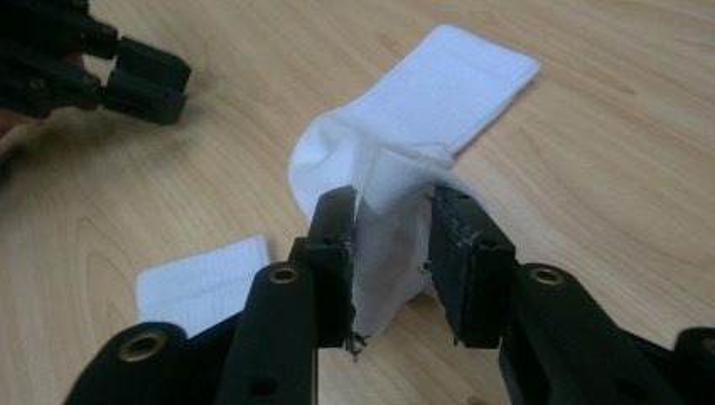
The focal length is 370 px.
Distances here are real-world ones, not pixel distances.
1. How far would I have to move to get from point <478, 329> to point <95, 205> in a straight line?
About 0.242 metres apart.
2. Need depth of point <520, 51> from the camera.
It's roughly 0.224 metres from the lens.
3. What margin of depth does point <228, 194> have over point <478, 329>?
Point <228, 194> sits 0.133 metres further back.
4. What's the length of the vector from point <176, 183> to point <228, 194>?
roughly 0.039 metres
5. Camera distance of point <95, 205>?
0.227 metres or so.
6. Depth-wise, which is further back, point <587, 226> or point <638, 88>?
Point <638, 88> is further away.
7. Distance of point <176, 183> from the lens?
Somewhere near 0.224 metres.
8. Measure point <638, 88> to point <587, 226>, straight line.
Around 0.091 metres.
